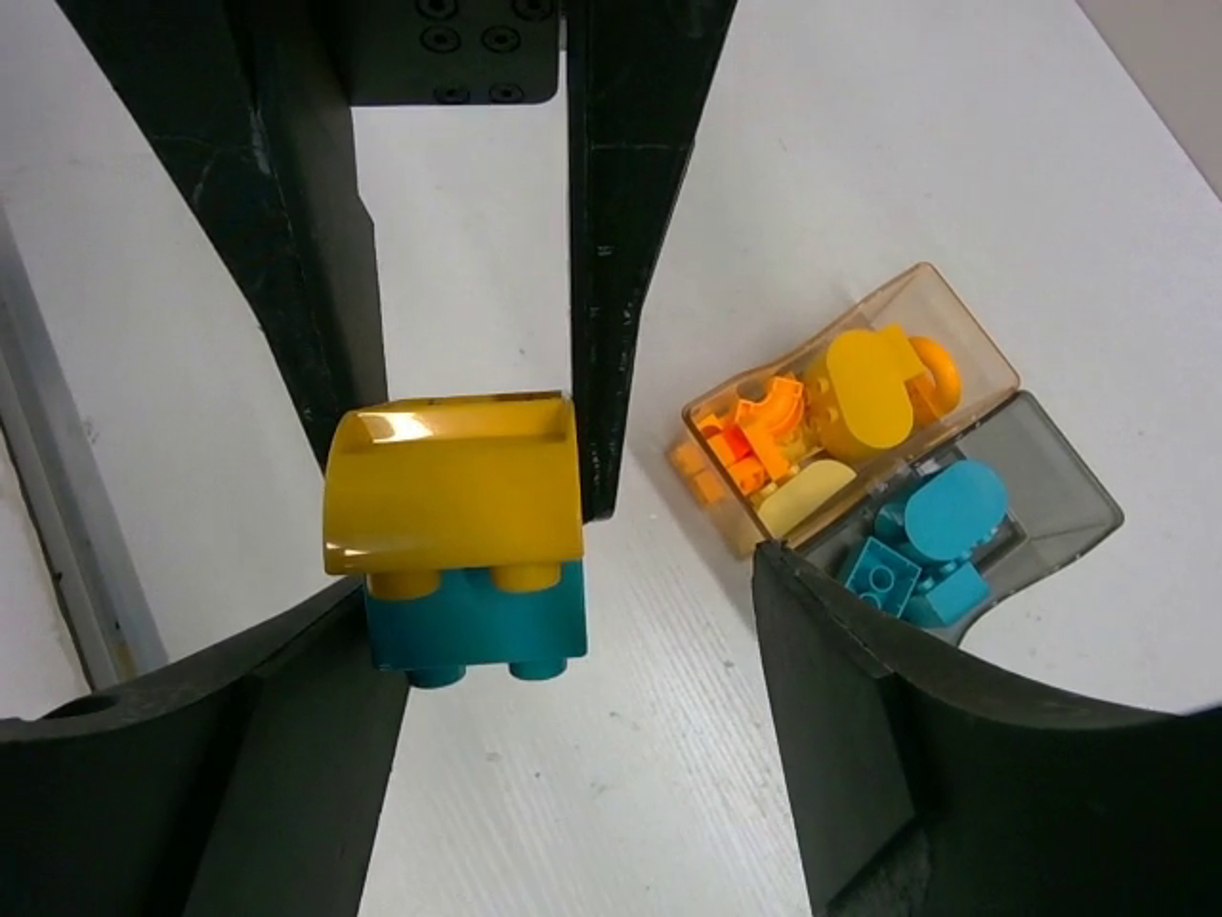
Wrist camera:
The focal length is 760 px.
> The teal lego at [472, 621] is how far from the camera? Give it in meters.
approx. 0.103 m
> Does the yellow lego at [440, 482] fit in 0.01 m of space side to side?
no
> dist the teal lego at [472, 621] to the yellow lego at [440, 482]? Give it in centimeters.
approx. 2.1 cm
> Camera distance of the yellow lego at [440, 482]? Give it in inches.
approx. 3.7 in
